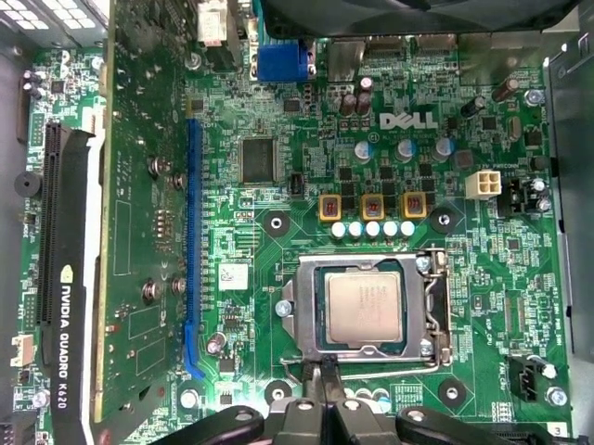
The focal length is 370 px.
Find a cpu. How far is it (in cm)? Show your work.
Pixel: (364, 311)
Endpoints: (325, 308), (401, 306)
Size in pixels = √((401 − 325)² + (308 − 306)²) = 76 px
Real size ≈ 3.2 cm
Distance from the camera = focal length × real size / size in pixels = 370 × 3.2 / 76 = 15.6 cm
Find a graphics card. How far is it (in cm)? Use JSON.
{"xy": [64, 279], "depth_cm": 9.6}
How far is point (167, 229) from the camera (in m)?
0.133
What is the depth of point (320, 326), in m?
0.159
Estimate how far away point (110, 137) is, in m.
0.098
